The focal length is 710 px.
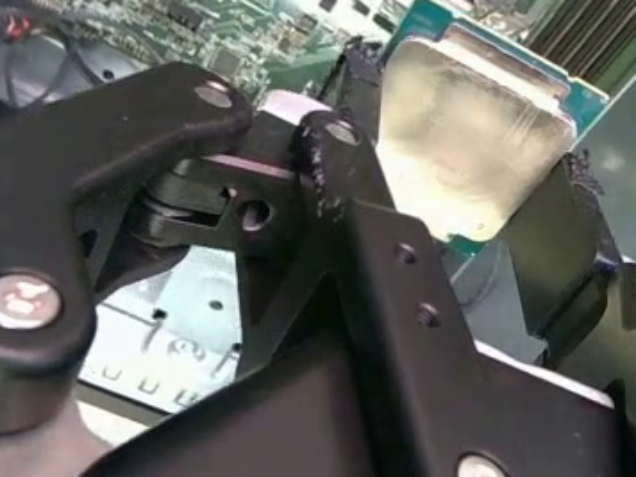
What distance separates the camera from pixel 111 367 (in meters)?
0.366

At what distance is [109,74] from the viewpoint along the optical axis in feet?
1.224

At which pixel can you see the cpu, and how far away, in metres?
[468, 159], 0.145 metres

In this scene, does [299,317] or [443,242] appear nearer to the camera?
[299,317]

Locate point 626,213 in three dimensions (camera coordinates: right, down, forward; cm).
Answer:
(12.6, -1.0, 27.7)

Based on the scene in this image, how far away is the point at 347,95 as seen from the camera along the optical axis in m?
0.128

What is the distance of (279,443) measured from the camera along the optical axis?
0.066 meters

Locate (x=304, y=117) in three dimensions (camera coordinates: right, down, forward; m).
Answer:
(-0.002, -0.020, 0.116)

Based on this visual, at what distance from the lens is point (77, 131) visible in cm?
8.5

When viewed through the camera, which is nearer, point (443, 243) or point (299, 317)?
point (299, 317)

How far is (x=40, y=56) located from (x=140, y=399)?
176 millimetres

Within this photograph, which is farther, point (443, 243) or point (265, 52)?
point (265, 52)

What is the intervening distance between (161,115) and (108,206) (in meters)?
0.015

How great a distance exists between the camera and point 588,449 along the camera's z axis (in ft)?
0.266

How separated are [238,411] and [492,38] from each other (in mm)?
94

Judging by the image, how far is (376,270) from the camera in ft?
0.264

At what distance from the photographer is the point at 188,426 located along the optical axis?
65mm
